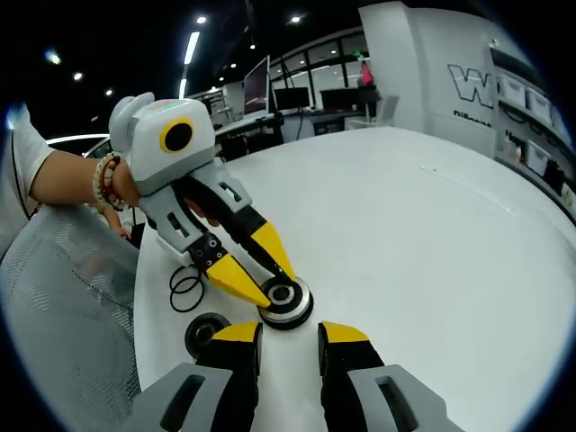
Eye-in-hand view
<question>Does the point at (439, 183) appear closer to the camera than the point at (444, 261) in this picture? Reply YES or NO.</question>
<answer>NO</answer>
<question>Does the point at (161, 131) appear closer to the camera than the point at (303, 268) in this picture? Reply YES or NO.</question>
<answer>YES</answer>
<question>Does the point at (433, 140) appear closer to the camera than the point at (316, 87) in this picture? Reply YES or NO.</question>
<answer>YES</answer>
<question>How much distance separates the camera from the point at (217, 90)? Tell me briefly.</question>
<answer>That's 398.6 cm.</answer>
